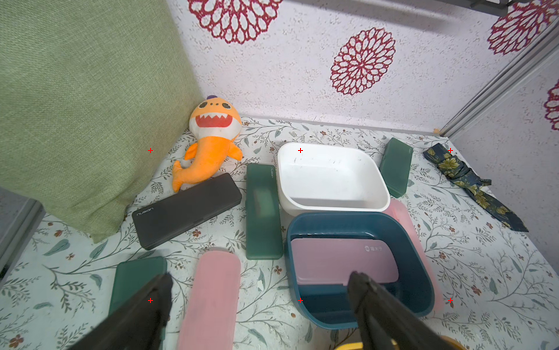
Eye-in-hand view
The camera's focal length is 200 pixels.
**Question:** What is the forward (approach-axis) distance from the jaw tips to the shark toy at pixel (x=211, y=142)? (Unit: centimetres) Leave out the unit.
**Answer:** 33.6

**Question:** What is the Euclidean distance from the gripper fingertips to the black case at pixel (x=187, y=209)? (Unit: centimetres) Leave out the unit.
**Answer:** 31.3

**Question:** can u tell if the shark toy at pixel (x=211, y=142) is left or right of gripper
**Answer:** left

